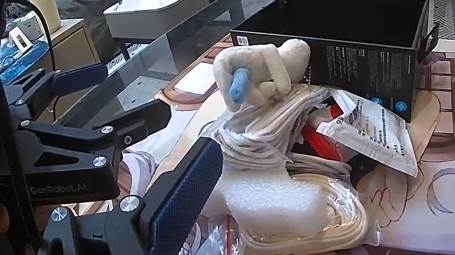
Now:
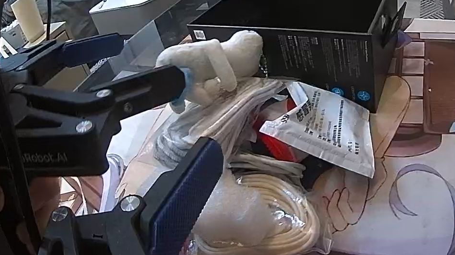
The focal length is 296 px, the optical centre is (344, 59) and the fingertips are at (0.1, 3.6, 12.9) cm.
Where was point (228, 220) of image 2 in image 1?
[286, 214]
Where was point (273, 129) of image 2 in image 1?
[329, 130]
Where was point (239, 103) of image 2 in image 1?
[293, 105]
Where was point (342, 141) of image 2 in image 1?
[389, 144]
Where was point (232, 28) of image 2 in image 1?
[280, 36]
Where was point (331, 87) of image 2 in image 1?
[371, 97]
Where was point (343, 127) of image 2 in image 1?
[388, 132]
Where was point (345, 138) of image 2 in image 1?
[390, 142]
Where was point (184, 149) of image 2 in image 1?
[244, 145]
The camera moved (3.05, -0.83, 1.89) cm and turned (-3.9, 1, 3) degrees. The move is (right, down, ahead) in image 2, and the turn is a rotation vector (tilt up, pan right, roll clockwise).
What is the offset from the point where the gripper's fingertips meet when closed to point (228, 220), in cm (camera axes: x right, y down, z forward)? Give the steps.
Same point in image 1: (286, 214)
Lens distortion: too large to triangulate
Depth by eye ≈ 11.9 cm
Right of the camera ≈ -5.6 cm
Down from the camera ≈ 7.7 cm
Offset = (right, down, depth) − fingertips = (-5.6, 7.7, 11.9) − (0.1, 3.6, 12.9) = (-5.7, 4.1, -1.0) cm
Between the fingers? no
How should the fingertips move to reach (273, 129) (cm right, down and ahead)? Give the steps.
Same point in image 1: (329, 130)
Lens distortion: small
With the camera's turn undone = (329, 130) rotated by (3.9, -1, -3) degrees = (327, 110)
Disparity in x = 327 − 273 = 54 px
Pixels from centre = 327 − 344 = -17 px
Depth = (focal length × move right − pixels from centre × move ahead) ÷ disparity = (296 × 3.05 − (-17) × 1.89) ÷ 54 = (902.8 − (-32.13)) ÷ 54 = 934.93 ÷ 54 = 17.3 cm
Right of the camera ≈ -4.3 cm
Down from the camera ≈ 4.3 cm
Offset = (right, down, depth) − fingertips = (-4.3, 4.3, 17.3) − (0.1, 3.6, 12.9) = (-4.4, 0.7, 4.4) cm
Between the fingers? no
